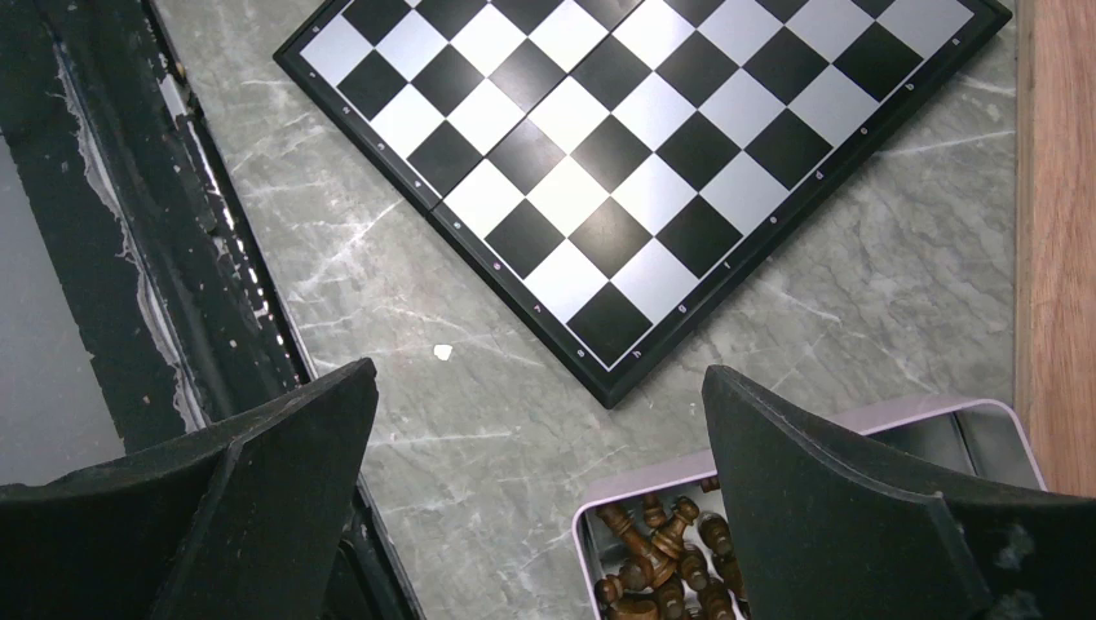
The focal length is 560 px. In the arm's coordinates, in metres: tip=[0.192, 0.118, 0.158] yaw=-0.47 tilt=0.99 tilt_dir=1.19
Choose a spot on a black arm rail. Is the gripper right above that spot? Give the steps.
Black arm rail: at (193, 258)
Going straight down, the gripper lands at: (585, 376)
Error right in the picture ≈ -0.239 m
Error up in the picture ≈ 0.070 m
Picture right, in the arm's axes = (cos(yaw), sin(yaw)) = (cos(-0.47), sin(-0.47)) = (0.892, -0.453)
Picture up, in the arm's axes = (-sin(yaw), cos(yaw)) = (0.453, 0.892)
Move = error right × picture right + error up × picture up = -0.239 × (0.892, -0.453) + 0.070 × (0.453, 0.892) = (-0.181, 0.171) m
New position = tip + move = (0.192, 0.118) + (-0.181, 0.171) = (0.011, 0.289) m
Distance to move = √((-0.181)² + 0.171²) = 0.249 m
Lined up (within 0.02 m)? 0.249 ≥ 0.02, so no
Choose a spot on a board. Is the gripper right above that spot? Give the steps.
Board: at (645, 142)
Going straight down, the gripper lands at: (585, 376)
Error right in the picture ≈ 0.032 m
Error up in the picture ≈ 0.120 m
Picture right, in the arm's axes = (cos(yaw), sin(yaw)) = (cos(-0.47), sin(-0.47)) = (0.892, -0.453)
Picture up, in the arm's axes = (-sin(yaw), cos(yaw)) = (0.453, 0.892)
Move = error right × picture right + error up × picture up = 0.032 × (0.892, -0.453) + 0.120 × (0.453, 0.892) = (0.083, 0.093) m
New position = tip + move = (0.192, 0.118) + (0.083, 0.093) = (0.275, 0.211) m
Distance to move = √(0.083² + 0.093²) = 0.125 m
Lined up (within 0.02 m)? 0.125 ≥ 0.02, so no
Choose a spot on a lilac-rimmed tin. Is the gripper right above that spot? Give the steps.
Lilac-rimmed tin: at (933, 446)
Going straight down, the gripper lands at: (585, 376)
Error right in the picture ≈ 0.168 m
Error up in the picture ≈ -0.035 m
Picture right, in the arm's axes = (cos(yaw), sin(yaw)) = (cos(-0.47), sin(-0.47)) = (0.892, -0.453)
Picture up, in the arm's axes = (-sin(yaw), cos(yaw)) = (0.453, 0.892)
Move = error right × picture right + error up × picture up = 0.168 × (0.892, -0.453) + (-0.035) × (0.453, 0.892) = (0.134, -0.107) m
New position = tip + move = (0.192, 0.118) + (0.134, -0.107) = (0.326, 0.011) m
Distance to move = √(0.134² + (-0.107)²) = 0.171 m
Lined up (within 0.02 m)? 0.171 ≥ 0.02, so no
